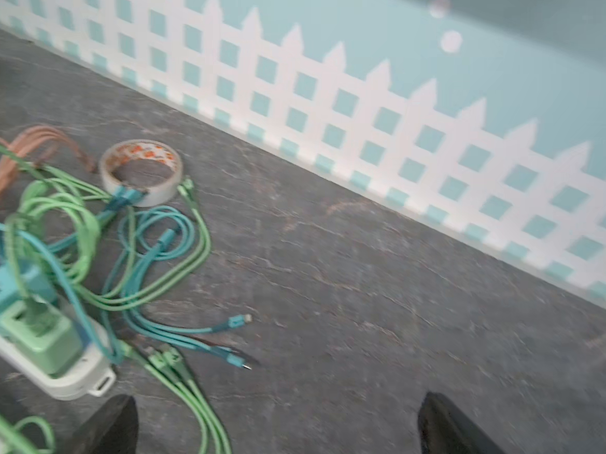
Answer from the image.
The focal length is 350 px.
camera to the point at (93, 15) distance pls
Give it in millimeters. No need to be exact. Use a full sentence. The point at (93, 15) is at a depth of 528 mm.
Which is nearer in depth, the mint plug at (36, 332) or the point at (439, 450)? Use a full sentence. In the depth comparison of the mint plug at (36, 332) and the point at (439, 450), the closer one is the point at (439, 450).
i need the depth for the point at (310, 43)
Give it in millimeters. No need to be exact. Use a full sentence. In camera coordinates, the point at (310, 43) has a depth of 459 mm.
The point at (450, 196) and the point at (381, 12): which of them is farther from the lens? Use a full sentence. When the point at (450, 196) and the point at (381, 12) are compared by camera distance, the farther is the point at (450, 196).
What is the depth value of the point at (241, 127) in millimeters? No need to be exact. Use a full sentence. The point at (241, 127) lies at roughly 564 mm from the camera.
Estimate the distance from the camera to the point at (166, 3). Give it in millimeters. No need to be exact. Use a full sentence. The point at (166, 3) lies at roughly 483 mm from the camera.
